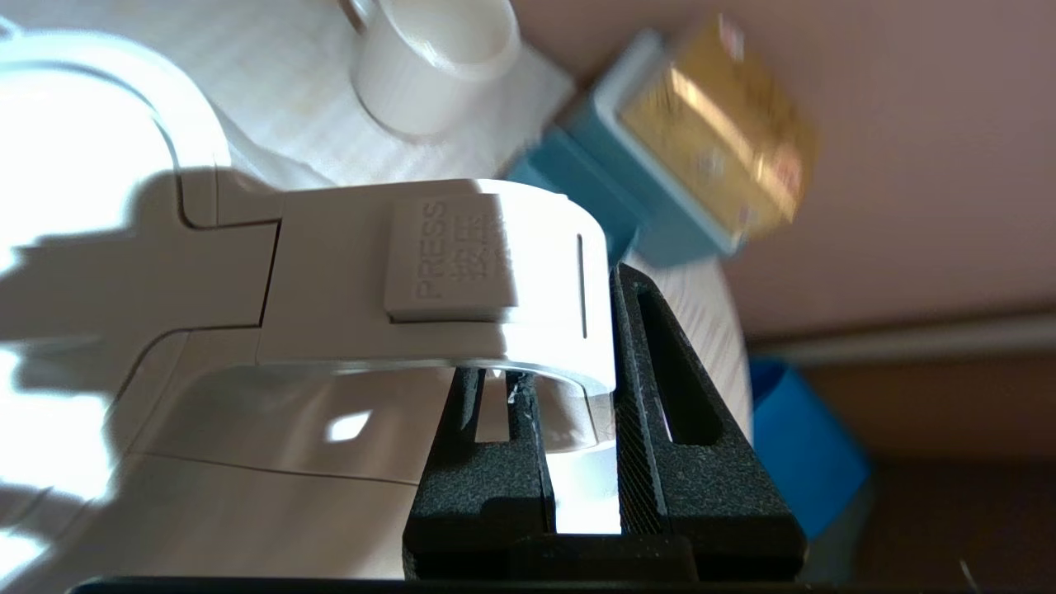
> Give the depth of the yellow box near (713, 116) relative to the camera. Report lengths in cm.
35.7 cm
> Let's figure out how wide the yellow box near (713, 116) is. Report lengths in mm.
136 mm
